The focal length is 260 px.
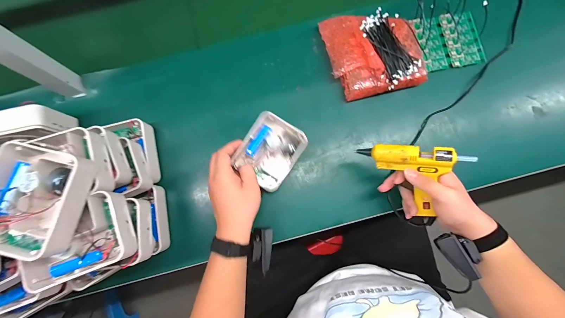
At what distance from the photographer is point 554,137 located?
22.27 inches

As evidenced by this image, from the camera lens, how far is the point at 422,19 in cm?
52.7

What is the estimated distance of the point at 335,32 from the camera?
53.7 cm

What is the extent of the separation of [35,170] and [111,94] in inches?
10.84

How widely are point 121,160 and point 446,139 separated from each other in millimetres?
604

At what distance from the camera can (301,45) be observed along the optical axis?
0.56 m

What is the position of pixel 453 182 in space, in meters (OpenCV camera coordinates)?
(0.268, 0.037, 0.401)

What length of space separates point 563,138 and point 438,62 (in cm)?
32.2

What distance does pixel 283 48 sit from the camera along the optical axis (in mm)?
560

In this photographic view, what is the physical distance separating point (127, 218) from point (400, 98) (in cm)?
54.6

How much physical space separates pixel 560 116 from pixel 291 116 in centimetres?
56.8

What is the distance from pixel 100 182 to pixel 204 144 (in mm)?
230

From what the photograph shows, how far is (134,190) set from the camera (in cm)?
42.2

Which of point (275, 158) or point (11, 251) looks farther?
point (275, 158)

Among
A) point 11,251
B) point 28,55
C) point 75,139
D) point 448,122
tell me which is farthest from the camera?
point 448,122

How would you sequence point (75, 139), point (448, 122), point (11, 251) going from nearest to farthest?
point (11, 251), point (75, 139), point (448, 122)

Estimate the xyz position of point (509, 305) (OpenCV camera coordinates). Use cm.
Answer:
(34.7, 22.4, 39.1)

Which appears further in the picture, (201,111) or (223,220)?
(201,111)

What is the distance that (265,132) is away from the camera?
1.646 ft

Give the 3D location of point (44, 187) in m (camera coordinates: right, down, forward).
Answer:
(-0.288, 0.034, 0.310)

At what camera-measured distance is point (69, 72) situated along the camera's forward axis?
517mm

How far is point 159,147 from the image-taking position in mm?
528

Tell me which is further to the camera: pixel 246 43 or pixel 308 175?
pixel 246 43
